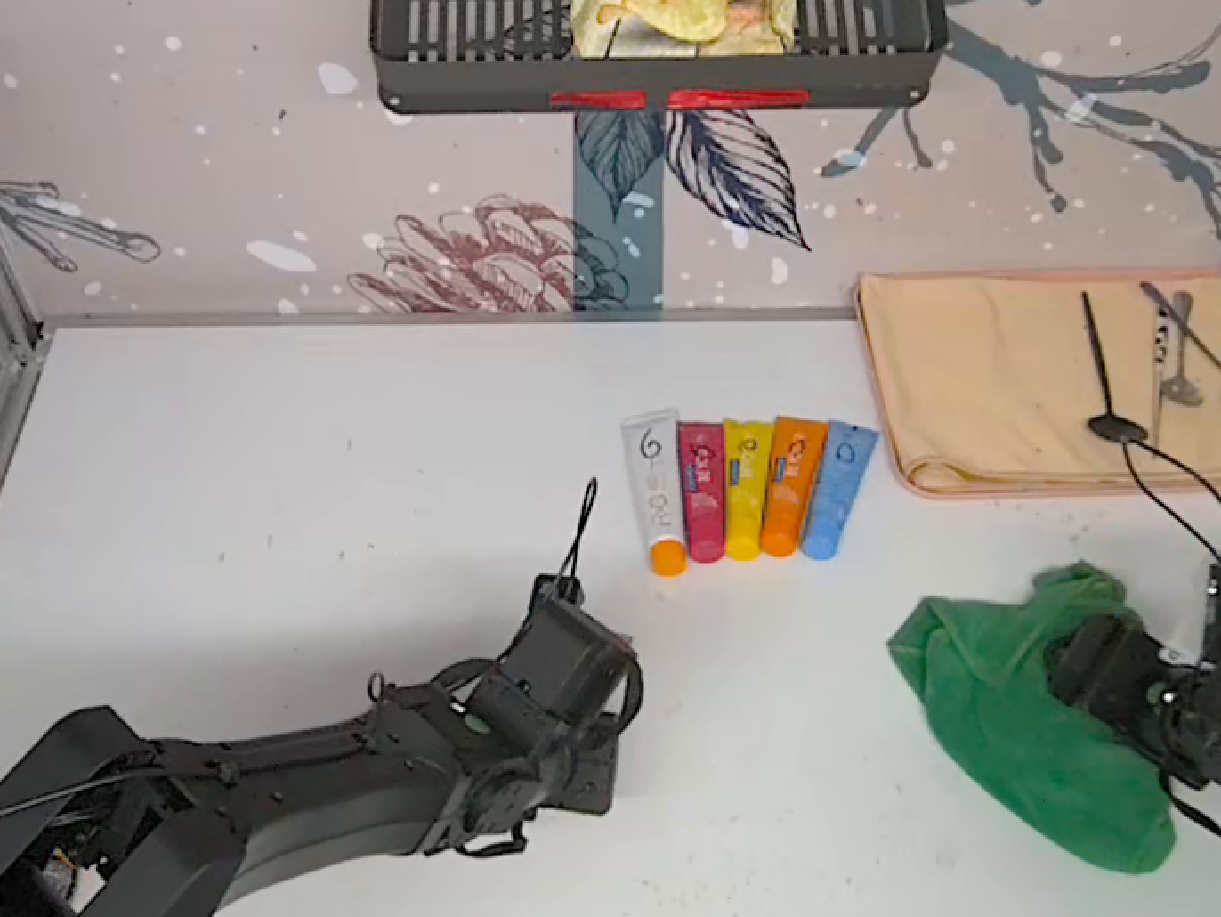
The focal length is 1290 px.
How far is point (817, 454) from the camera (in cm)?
110.8
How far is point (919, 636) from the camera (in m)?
0.997
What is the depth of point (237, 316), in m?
1.274
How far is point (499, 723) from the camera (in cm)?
71.9
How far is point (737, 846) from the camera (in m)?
0.905
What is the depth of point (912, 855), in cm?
90.0
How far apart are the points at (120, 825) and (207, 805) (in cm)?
4.4
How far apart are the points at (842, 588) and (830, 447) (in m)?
0.133
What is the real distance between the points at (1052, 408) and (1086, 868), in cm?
41.6
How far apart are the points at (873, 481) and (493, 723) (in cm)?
50.0
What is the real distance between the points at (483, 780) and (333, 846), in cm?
9.8
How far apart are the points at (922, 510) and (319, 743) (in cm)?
64.8
